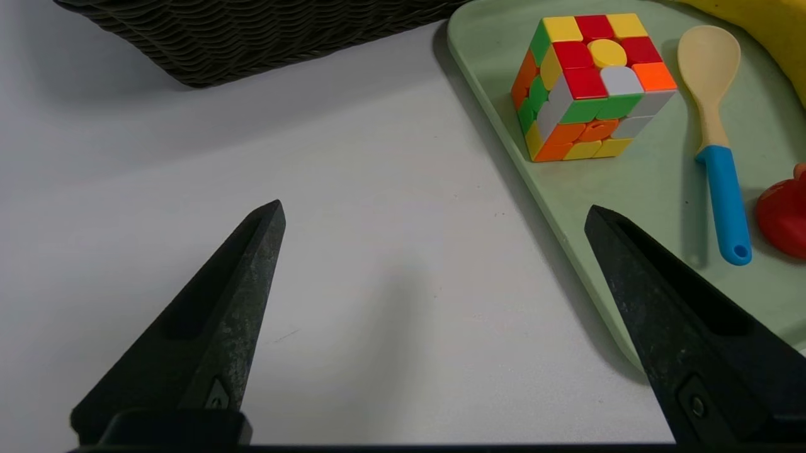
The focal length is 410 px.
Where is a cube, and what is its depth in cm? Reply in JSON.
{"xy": [594, 85], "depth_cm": 19.3}
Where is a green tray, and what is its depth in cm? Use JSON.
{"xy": [647, 183], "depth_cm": 23.8}
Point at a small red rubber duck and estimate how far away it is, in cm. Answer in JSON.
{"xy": [782, 202], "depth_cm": 21.3}
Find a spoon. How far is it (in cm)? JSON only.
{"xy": [709, 52], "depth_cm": 27.2}
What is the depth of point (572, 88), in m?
0.192
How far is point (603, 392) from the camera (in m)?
0.191
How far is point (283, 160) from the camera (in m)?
0.236
